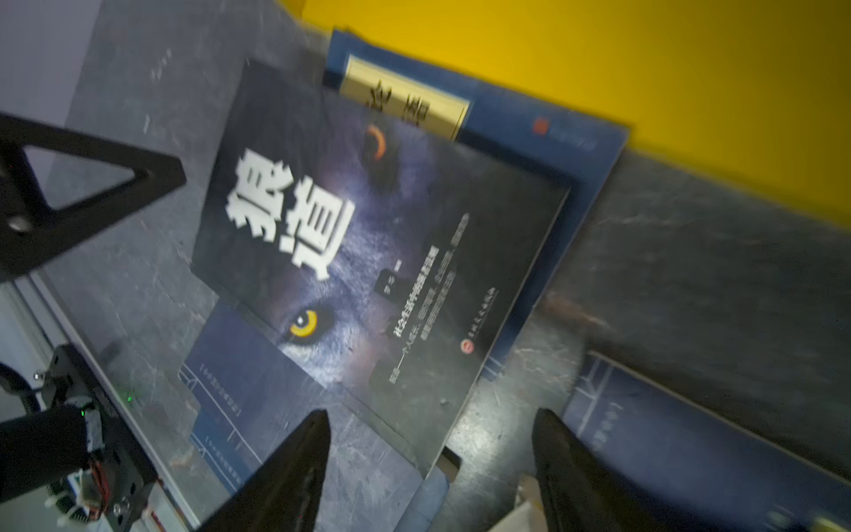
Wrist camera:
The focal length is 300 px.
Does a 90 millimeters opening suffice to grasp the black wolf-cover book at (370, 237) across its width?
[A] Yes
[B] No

[B] No

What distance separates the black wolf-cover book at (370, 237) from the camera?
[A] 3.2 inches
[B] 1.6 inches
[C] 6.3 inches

[C] 6.3 inches

